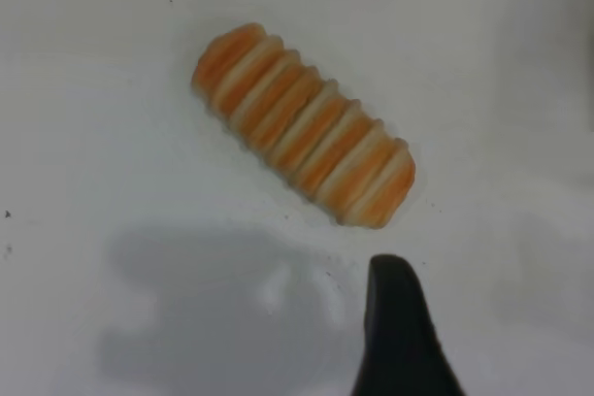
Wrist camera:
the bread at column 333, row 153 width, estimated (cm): 6
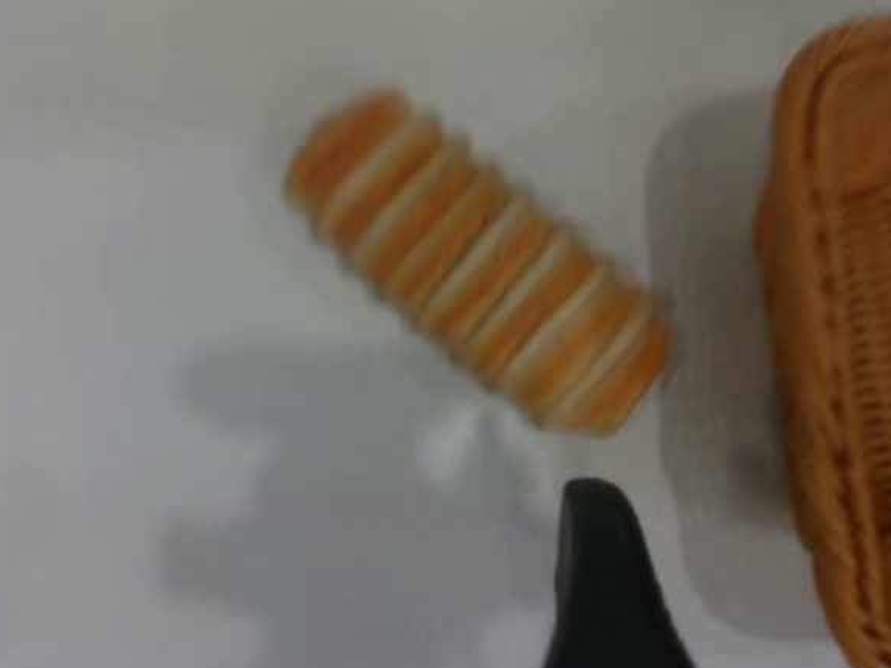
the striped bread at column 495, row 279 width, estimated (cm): 5
